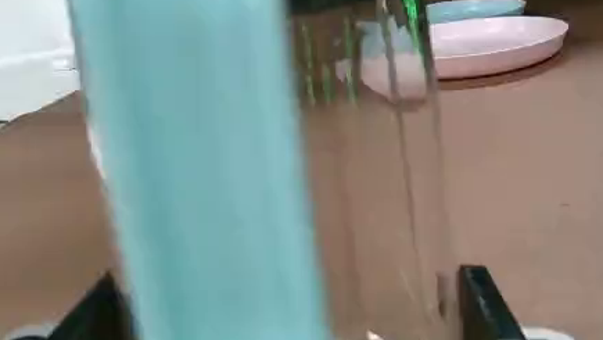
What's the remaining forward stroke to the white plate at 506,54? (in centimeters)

Approx. 30 centimeters.

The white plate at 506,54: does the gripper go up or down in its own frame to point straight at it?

Move the gripper up.

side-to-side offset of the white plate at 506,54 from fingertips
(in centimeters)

About 15 centimeters to the right.

